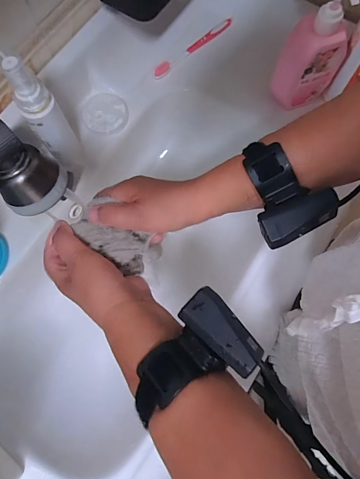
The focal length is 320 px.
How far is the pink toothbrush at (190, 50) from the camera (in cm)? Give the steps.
Edge pixels: (153, 76), (231, 18)
Actual size parallel to the image plane ≈ 16.6 cm
Apparent size = √((231 - 153)² + (76 - 18)²) = 97 px
Distance = focal length × actual size / apparent size = 320 × 16.6 / 97 = 54.8 cm
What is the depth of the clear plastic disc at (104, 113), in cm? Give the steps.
Edge pixels: (80, 113), (128, 113)
Actual size parallel to the image plane ≈ 7.7 cm
Apparent size = 128 - 80 = 48 px
Distance = focal length × actual size / apparent size = 320 × 7.7 / 48 = 51.3 cm
